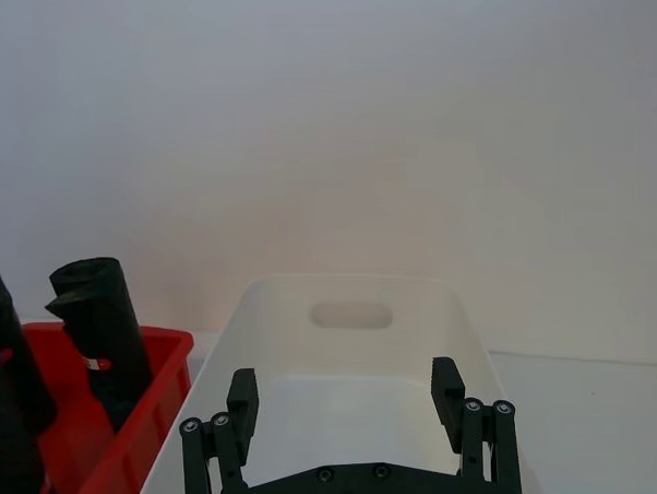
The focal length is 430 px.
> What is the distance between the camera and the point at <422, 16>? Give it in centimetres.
34 centimetres from the camera.
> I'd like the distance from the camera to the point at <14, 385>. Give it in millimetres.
355 millimetres.
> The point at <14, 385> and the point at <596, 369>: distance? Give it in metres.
0.55 metres or so.
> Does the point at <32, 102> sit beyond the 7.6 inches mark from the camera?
Yes
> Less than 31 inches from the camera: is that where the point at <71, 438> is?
Yes
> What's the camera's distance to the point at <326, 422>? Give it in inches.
The depth is 15 inches.
